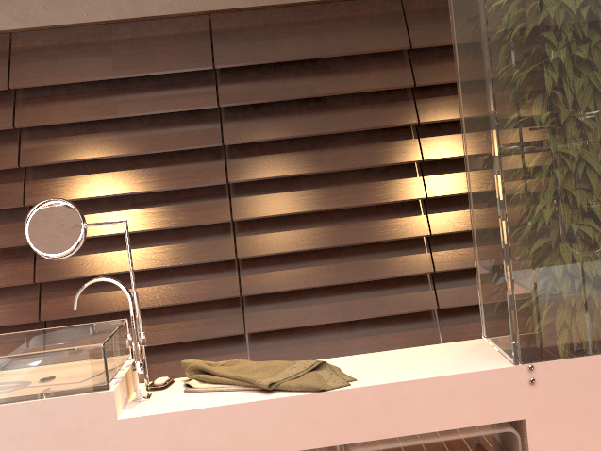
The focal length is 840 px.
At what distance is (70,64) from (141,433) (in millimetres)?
2405

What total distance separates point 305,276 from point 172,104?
1.08 meters

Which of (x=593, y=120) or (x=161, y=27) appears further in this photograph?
(x=161, y=27)

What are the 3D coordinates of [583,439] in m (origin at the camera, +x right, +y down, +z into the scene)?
(0.78, 0.59, 2.29)

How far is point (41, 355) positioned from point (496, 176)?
1289mm

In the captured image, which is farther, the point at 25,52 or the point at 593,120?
the point at 25,52

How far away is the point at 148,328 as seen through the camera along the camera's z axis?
4247 mm

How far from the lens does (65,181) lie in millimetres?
4183

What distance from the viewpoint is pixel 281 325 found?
4.23 metres

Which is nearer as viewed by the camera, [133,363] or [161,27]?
[133,363]

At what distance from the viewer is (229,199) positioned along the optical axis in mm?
4342

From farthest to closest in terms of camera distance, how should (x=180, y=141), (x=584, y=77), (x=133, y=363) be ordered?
(x=180, y=141) > (x=133, y=363) > (x=584, y=77)

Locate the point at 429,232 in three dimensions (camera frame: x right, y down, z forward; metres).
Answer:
(0.67, 0.04, 4.31)

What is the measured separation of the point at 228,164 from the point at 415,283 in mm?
1130

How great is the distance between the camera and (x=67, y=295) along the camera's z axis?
167 inches

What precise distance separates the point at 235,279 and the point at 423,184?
41.8 inches

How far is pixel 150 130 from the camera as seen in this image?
4.18 metres

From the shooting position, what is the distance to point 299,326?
4240 mm

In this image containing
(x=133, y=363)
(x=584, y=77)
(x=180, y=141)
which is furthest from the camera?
(x=180, y=141)

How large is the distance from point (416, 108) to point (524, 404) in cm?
230

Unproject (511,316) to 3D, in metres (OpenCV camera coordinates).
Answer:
(0.58, 0.25, 2.26)

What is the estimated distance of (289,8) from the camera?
4.24m

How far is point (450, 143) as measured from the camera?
4.20m
